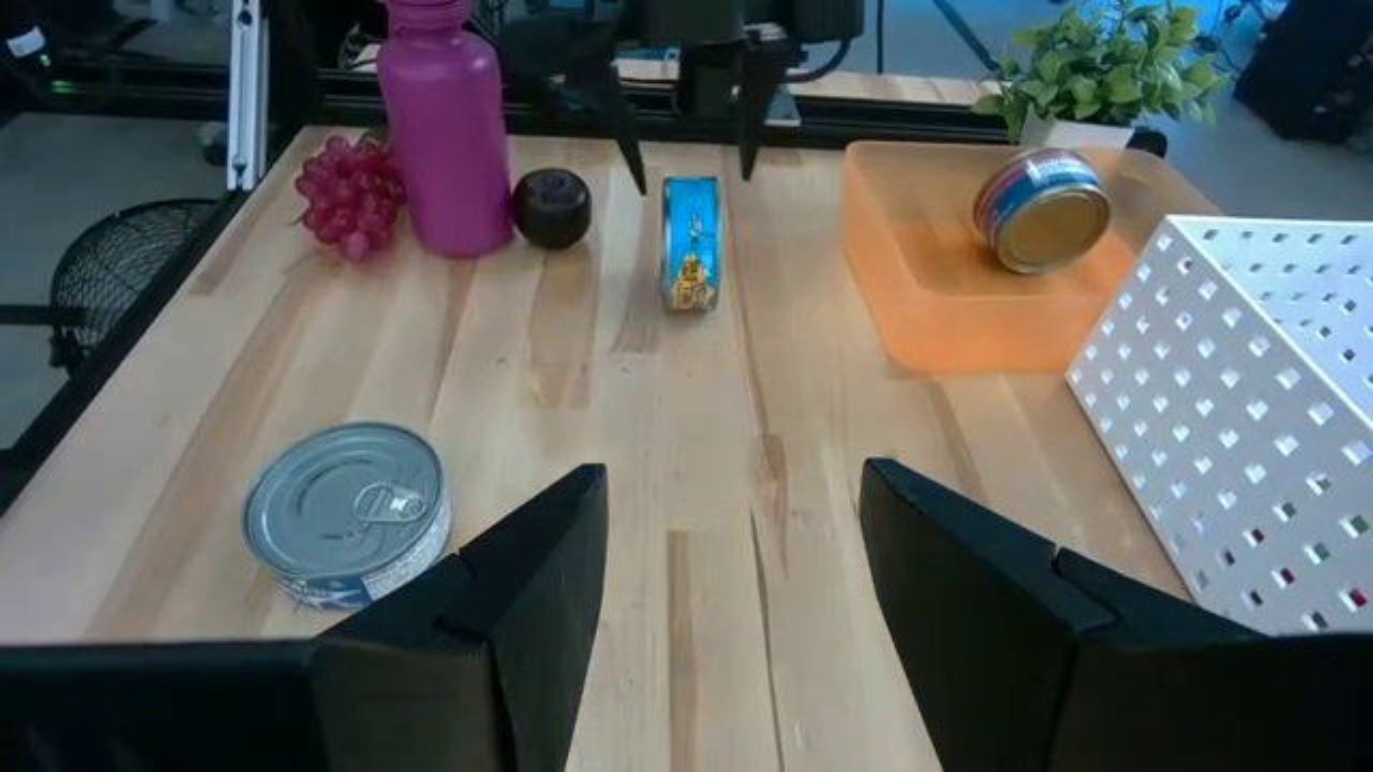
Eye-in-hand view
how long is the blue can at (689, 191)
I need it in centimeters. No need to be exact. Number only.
8

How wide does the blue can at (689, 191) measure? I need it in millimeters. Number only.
33

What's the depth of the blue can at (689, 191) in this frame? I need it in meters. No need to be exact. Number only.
0.42

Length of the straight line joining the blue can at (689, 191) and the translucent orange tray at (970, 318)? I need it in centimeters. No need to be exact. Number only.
18

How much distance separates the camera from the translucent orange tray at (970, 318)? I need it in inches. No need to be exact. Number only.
16

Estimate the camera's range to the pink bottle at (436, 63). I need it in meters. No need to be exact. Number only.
0.41

